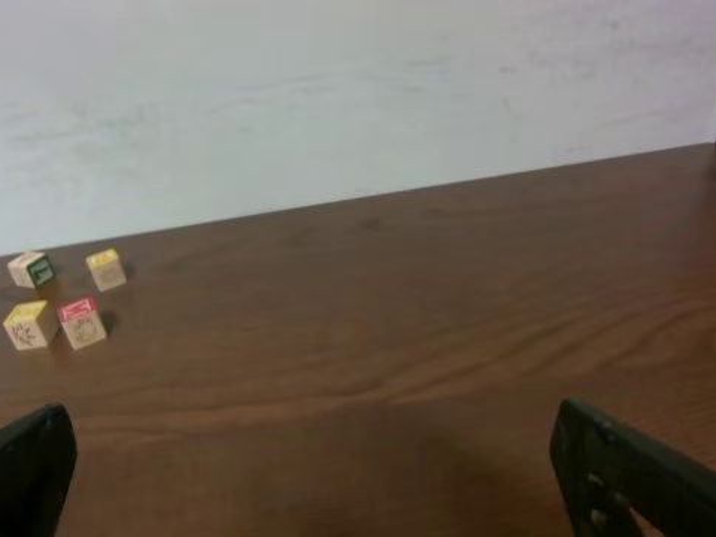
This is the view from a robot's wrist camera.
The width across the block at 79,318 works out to 0.03 meters.
